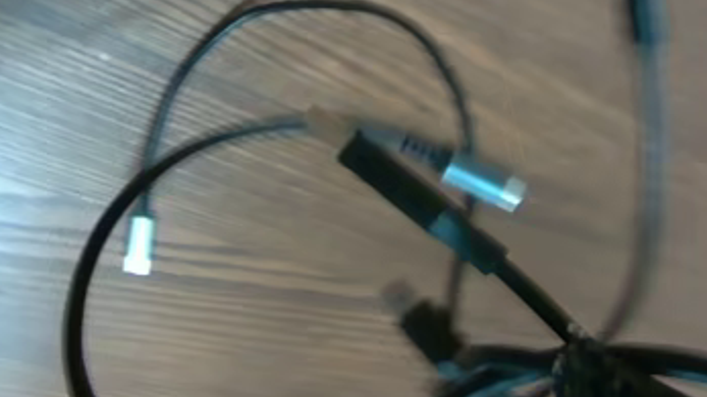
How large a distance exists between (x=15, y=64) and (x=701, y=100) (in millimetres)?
399

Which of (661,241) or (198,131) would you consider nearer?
(198,131)

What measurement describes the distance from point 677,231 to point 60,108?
0.426 metres

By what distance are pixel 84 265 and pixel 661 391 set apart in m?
0.322

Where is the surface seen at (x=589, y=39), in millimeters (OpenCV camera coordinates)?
(128, -88, 382)

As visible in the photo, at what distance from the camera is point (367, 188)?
38.8 centimetres

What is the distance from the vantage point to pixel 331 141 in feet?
1.180

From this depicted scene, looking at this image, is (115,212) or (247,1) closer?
(247,1)

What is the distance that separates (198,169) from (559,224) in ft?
0.812

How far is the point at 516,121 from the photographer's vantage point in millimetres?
398

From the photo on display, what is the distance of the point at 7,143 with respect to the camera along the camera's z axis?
0.965 feet

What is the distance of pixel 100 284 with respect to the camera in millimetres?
361

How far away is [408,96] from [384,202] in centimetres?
6.9

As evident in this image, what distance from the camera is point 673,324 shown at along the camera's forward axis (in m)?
0.578

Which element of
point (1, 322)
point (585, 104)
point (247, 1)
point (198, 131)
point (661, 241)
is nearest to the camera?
point (247, 1)

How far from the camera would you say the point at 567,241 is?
47.5 cm

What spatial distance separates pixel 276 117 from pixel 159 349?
6.70 inches

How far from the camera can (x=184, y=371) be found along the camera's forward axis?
0.424 metres

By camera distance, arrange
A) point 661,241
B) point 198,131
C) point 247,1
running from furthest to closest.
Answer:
1. point 661,241
2. point 198,131
3. point 247,1

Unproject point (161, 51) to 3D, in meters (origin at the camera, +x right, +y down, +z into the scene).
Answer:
(-0.089, -0.068, 0.296)

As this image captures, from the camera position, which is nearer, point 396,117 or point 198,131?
point 198,131

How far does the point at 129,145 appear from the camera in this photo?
0.318 meters

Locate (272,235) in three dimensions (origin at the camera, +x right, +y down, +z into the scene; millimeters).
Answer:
(-48, 21, 384)
